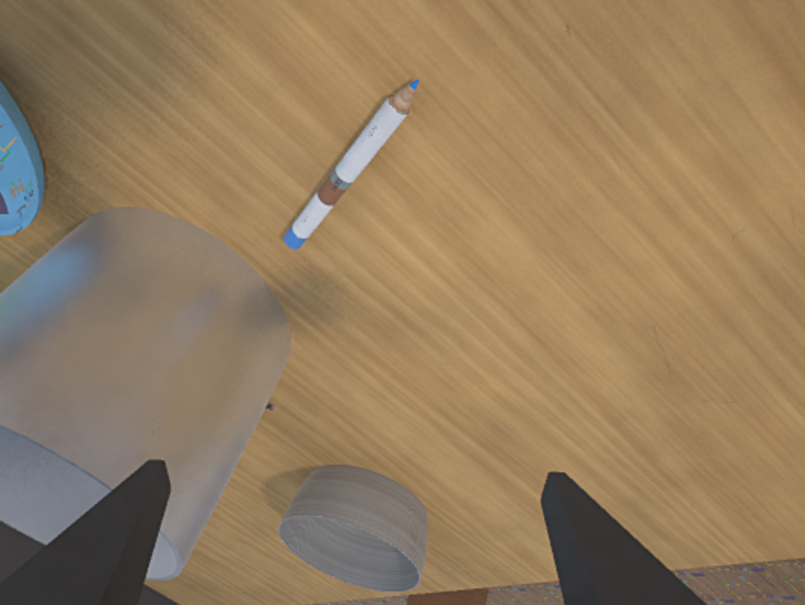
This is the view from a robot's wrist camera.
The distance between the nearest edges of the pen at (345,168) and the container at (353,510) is 19.2 cm.
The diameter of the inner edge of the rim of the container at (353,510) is 10.4 cm.
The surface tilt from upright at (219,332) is 2 deg.
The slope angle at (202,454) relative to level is 90 deg.
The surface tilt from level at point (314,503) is 87 deg.
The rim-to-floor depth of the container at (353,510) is 4.2 cm.
